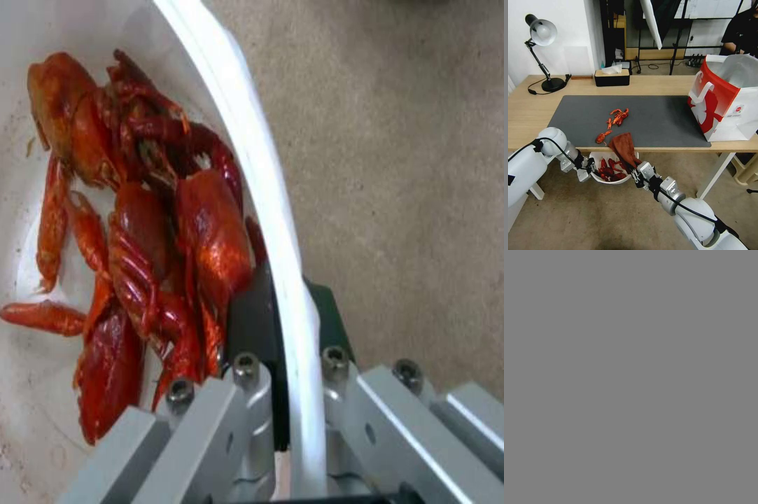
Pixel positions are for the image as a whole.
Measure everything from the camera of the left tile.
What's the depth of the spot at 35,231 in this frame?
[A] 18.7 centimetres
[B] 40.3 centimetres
[A] 18.7 centimetres
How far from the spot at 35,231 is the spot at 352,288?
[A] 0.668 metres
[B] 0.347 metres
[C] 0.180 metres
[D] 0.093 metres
[A] 0.668 metres
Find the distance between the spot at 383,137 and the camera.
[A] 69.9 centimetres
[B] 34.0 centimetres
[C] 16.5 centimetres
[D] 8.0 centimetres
[A] 69.9 centimetres
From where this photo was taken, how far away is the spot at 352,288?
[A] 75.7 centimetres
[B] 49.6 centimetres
[A] 75.7 centimetres
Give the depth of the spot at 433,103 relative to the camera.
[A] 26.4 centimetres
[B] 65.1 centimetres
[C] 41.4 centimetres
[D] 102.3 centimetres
[B] 65.1 centimetres
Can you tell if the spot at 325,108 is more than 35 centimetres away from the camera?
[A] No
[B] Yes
[B] Yes
